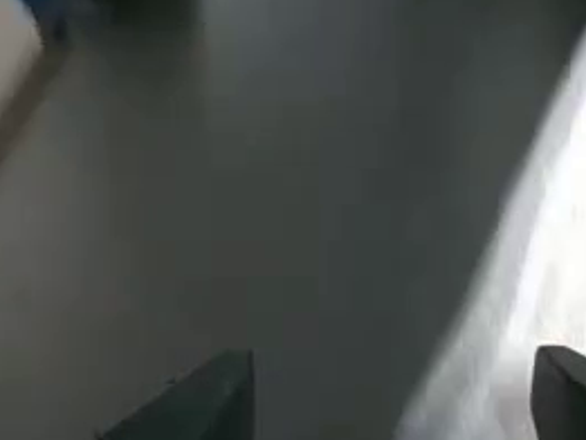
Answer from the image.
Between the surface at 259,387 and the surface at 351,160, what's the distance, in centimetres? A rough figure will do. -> 6
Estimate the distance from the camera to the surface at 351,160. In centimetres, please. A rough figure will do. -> 17
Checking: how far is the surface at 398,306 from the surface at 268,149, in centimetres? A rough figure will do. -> 5
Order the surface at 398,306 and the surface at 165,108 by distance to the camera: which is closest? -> surface at 398,306
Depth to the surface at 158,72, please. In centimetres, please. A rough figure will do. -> 20
